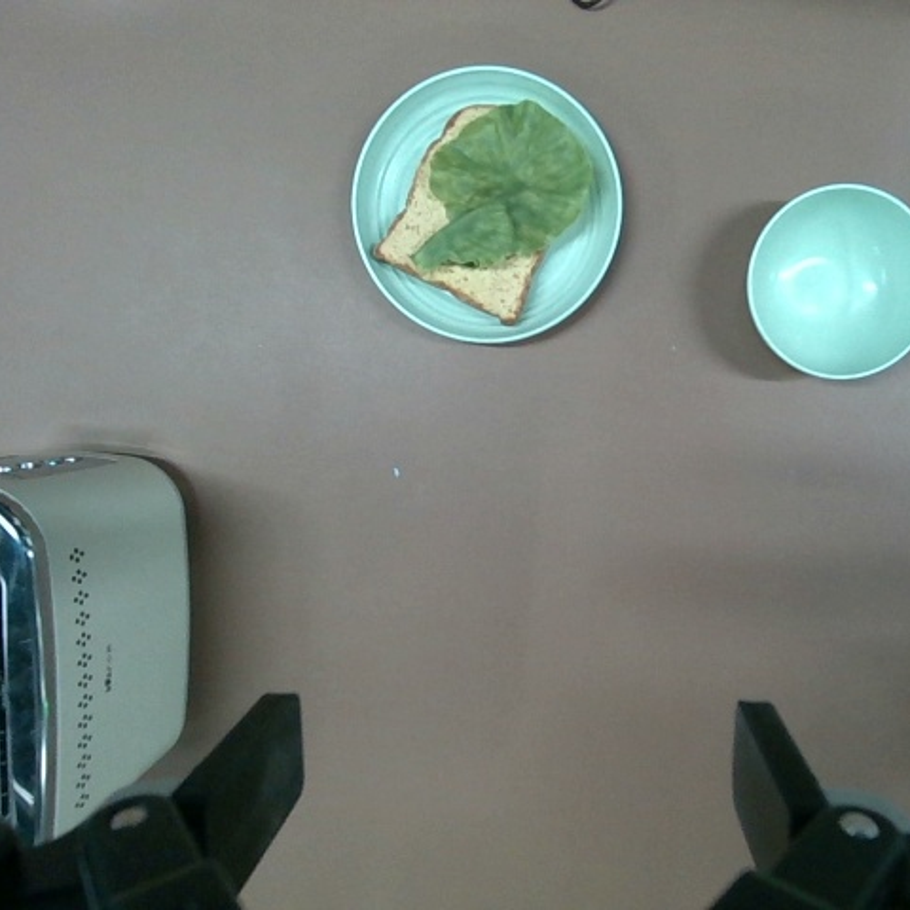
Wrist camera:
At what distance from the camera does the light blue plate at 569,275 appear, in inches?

22.0 in

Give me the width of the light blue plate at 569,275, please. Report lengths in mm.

200 mm

